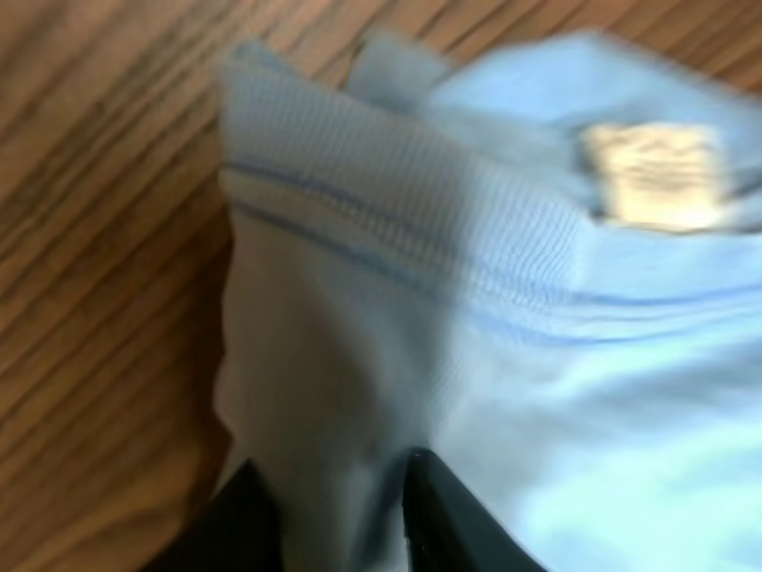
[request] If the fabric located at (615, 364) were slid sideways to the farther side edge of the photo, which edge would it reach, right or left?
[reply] Left
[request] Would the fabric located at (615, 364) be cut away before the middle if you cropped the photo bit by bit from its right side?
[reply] Yes
